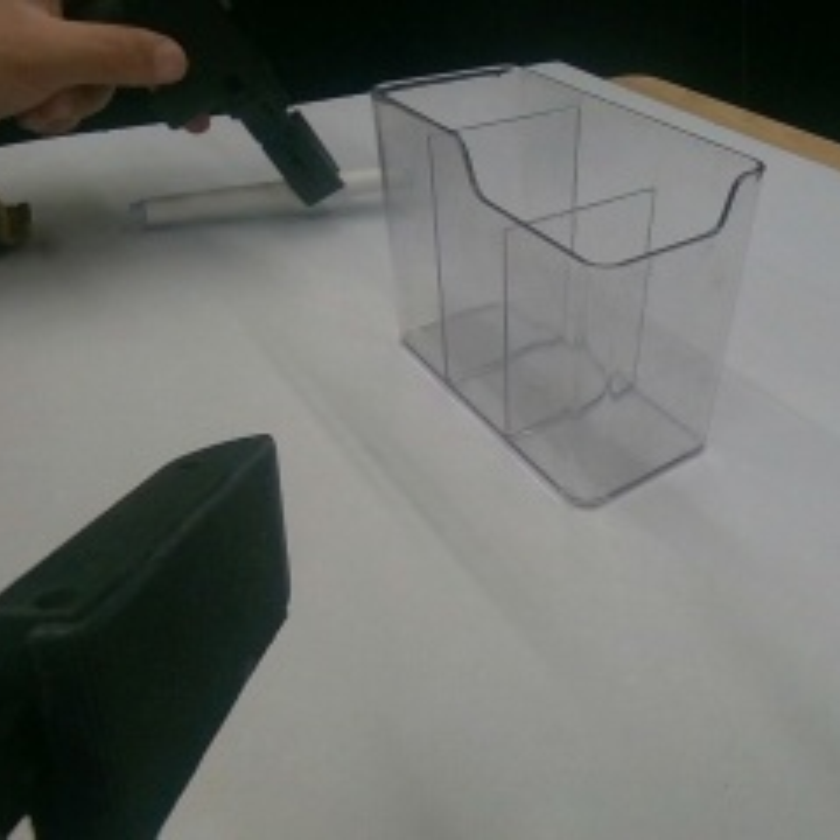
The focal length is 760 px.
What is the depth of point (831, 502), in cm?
25.3
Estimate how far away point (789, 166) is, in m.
0.501
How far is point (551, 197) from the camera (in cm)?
27.9
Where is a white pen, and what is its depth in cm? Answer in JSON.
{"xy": [257, 201], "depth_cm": 41.3}
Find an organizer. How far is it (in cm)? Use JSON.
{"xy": [589, 313], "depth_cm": 20.2}
